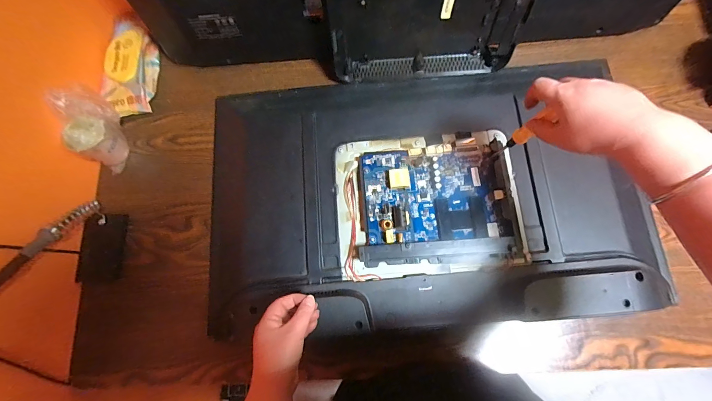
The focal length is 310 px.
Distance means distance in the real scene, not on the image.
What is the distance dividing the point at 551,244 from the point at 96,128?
69.4 centimetres

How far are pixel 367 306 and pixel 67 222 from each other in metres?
0.418

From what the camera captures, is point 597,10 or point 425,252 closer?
point 425,252

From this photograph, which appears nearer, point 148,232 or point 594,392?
point 148,232

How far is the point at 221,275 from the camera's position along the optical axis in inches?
18.48

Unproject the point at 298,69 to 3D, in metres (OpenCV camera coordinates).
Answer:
(-0.105, -0.241, 0.571)

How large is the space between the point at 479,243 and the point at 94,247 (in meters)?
0.567

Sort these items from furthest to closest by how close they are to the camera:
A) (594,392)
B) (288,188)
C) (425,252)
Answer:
(594,392), (288,188), (425,252)

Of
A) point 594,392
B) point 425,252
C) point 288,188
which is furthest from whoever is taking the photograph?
point 594,392

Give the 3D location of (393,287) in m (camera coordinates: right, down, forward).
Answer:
(0.054, 0.127, 0.449)

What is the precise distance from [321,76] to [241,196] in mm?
260

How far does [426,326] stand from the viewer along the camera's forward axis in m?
0.443

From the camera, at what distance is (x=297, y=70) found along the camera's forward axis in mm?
571

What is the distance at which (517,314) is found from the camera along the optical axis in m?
0.429

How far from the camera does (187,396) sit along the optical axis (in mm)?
862

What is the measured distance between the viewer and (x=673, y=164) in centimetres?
24.6

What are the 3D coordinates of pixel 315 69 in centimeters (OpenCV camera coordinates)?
(-7.4, -23.9, 56.8)

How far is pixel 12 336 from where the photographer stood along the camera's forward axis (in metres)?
0.337

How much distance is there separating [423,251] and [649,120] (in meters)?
0.273

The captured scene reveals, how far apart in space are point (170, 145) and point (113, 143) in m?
0.078

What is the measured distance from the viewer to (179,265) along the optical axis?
47.6 cm

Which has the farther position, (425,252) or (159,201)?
(159,201)

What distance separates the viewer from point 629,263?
1.485 feet
